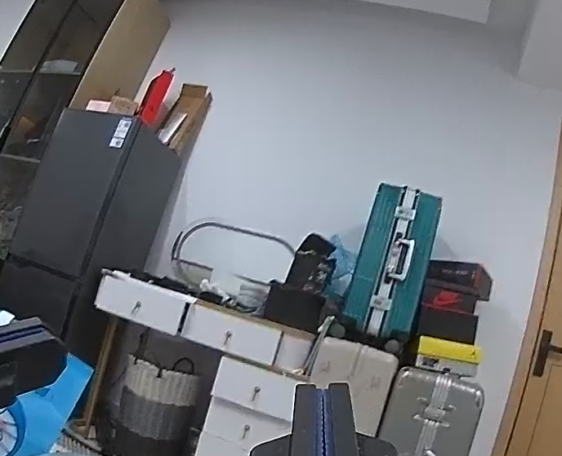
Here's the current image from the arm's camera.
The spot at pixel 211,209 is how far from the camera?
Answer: Roughly 289.1 cm.
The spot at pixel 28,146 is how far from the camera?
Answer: Roughly 283.9 cm.
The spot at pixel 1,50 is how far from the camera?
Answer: Roughly 307.2 cm.
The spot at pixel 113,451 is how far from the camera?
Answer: Roughly 214.7 cm.
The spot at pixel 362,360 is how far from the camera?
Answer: Roughly 202.9 cm.
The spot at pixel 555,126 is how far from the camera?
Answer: Roughly 260.6 cm.
